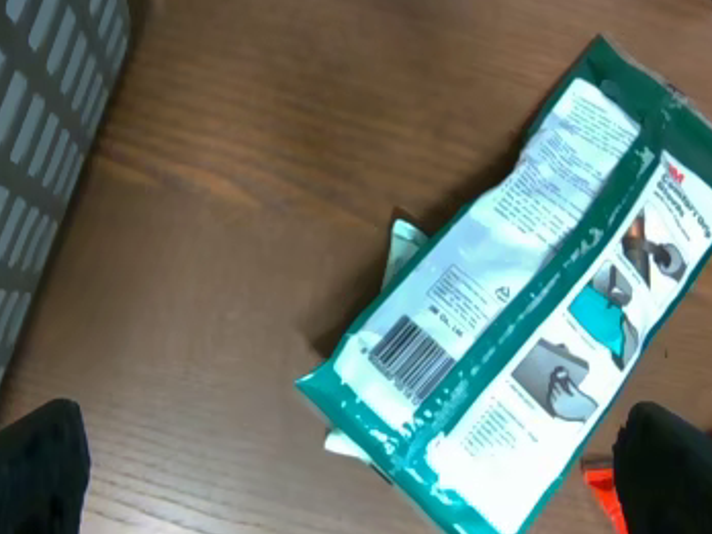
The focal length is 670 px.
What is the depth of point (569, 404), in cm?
35.0
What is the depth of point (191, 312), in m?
0.38
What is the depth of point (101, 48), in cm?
31.7
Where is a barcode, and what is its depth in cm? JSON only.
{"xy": [408, 354], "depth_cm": 33.8}
